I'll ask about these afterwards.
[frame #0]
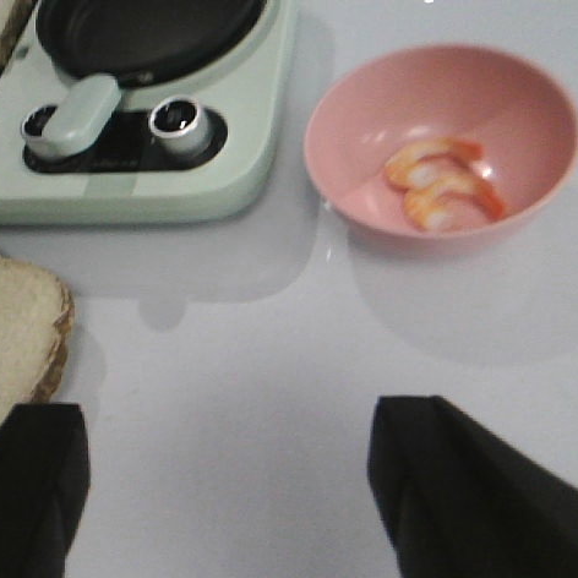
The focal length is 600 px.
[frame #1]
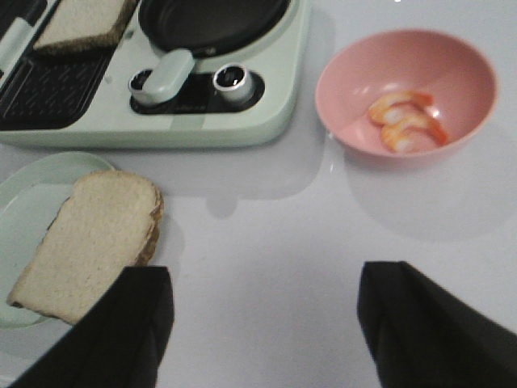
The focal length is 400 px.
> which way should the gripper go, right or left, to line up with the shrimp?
Right.
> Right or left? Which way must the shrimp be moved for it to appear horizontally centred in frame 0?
Left.
